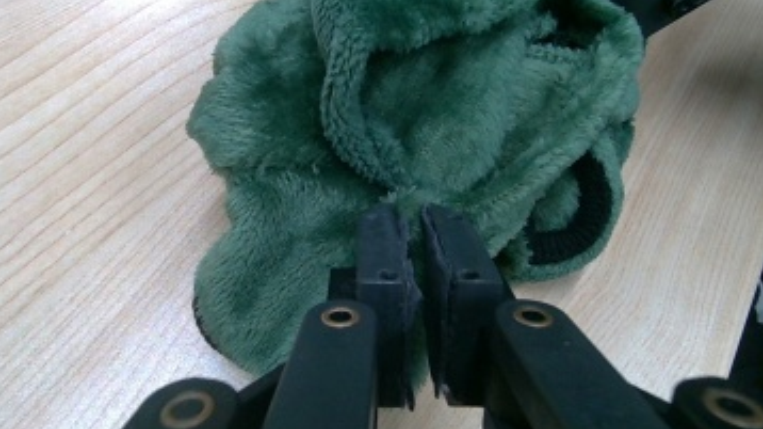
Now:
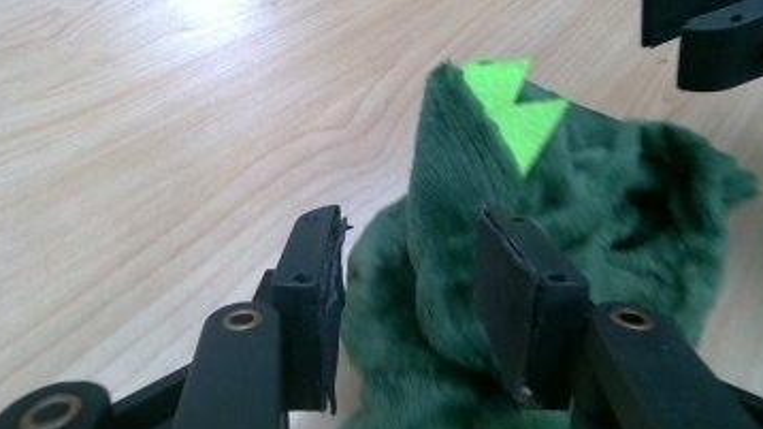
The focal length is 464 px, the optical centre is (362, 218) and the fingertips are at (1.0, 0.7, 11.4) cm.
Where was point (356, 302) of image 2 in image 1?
[219, 90]
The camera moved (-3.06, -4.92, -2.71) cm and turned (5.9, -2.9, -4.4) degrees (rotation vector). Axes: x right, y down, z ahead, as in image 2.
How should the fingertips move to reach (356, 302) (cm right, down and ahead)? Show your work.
In image 1: (219, 90)
Lens distortion: small
Without the rotation = (219, 90) rotated by (-5.9, 2.9, 4.4) degrees = (255, 132)
Shift in y = 132 - 302 = -170 px
Pixels from centre = 132 - 218 = -86 px
Depth = (focal length × move down - pixels from centre × move ahead) / shift = (464 × (-4.92) - (-86) × (-2.71)) / (-170) = (-2282.88 - 233.06) / (-170) = -2515.94 / (-170) = 14.8 cm
Right of the camera = (x - centre x) × depth / focal length = (356 - 362) × 14.8 / 464 = -0.2 cm
Down from the camera = (y - centre y) × depth / focal length = (302 - 218) × 14.8 / 464 = 2.7 cm
From the fingertips = (right, down, depth) - fingertips = (-0.2, 2.7, 14.8) - (1.0, 0.7, 11.4) = (-1.2, 2.0, 3.4) cm
Between the fingers? no
